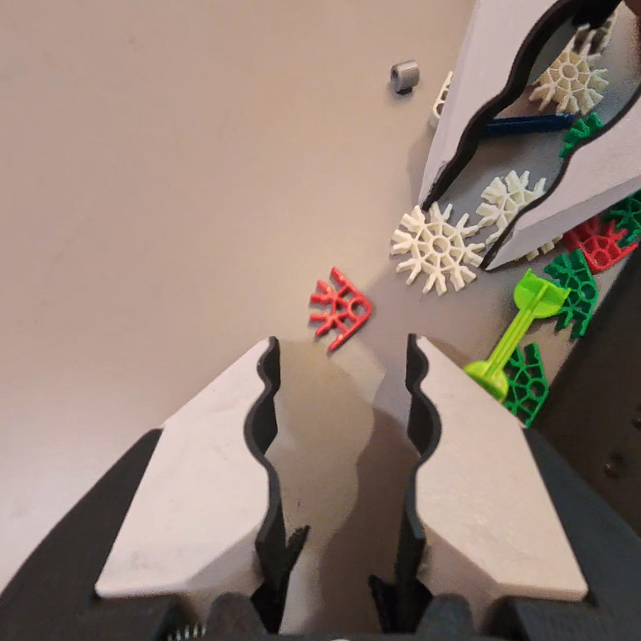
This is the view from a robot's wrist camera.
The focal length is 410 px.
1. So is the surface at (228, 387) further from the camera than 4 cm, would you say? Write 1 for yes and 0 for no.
1
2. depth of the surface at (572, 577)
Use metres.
Somewhere near 0.055 m.
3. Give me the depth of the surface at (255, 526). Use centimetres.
It's roughly 6.6 cm from the lens.
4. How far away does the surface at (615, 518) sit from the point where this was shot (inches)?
2.5 in or so.
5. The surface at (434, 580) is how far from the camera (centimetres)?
Close to 6.3 cm.
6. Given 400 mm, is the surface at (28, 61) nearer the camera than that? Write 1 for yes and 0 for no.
1
